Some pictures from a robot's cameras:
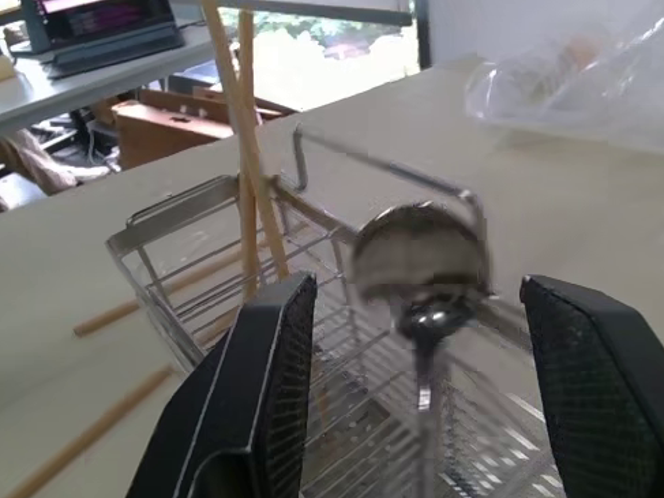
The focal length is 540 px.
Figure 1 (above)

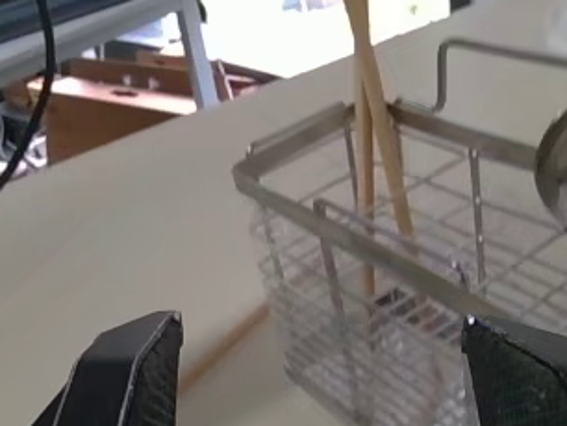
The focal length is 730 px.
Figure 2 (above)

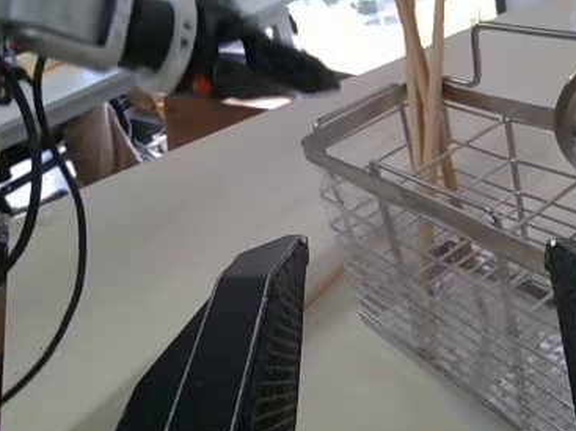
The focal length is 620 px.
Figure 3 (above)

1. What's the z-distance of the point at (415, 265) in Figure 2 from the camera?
25.3 centimeters
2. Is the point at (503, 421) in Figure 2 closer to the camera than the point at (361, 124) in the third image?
yes
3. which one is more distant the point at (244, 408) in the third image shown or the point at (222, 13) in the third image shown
the point at (222, 13) in the third image shown
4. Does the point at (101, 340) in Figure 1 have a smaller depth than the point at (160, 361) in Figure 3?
no
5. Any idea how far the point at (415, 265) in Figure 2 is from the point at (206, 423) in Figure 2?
18.6 centimeters
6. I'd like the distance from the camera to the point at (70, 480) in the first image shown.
31.3 centimeters
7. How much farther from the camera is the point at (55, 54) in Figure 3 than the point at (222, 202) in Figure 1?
6.4 centimeters
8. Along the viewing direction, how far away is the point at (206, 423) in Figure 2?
38.7 centimeters
